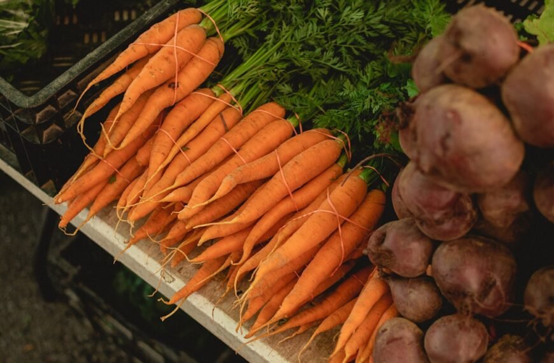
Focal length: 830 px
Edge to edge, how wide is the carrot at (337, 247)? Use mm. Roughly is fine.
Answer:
25 millimeters
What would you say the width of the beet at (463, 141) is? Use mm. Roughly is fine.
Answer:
91 millimeters
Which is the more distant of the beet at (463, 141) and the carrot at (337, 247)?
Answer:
The carrot
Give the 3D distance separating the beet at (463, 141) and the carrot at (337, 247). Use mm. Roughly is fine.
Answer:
281 millimeters
